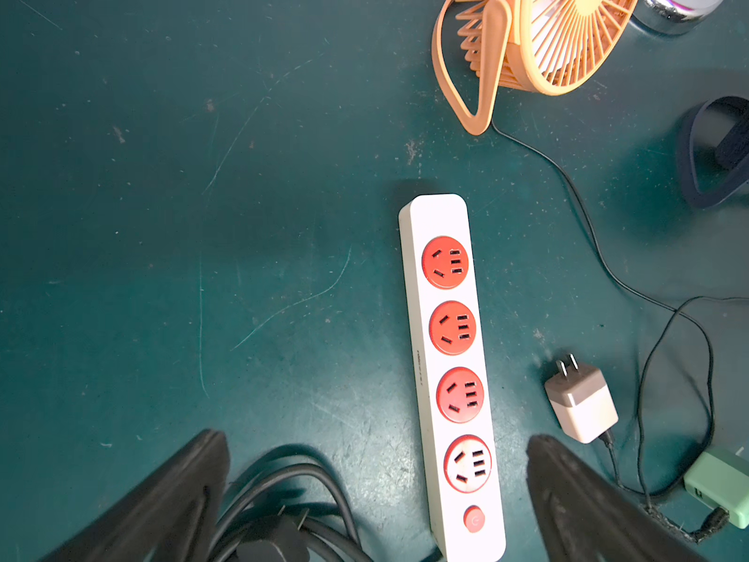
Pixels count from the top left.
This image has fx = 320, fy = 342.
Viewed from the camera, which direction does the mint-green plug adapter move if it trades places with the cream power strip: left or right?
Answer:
left
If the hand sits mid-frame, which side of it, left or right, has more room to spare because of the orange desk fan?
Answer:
left
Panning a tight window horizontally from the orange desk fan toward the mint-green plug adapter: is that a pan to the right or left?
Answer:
right
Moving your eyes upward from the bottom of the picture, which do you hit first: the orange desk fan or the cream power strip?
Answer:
the cream power strip
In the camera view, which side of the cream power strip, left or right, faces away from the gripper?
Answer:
right
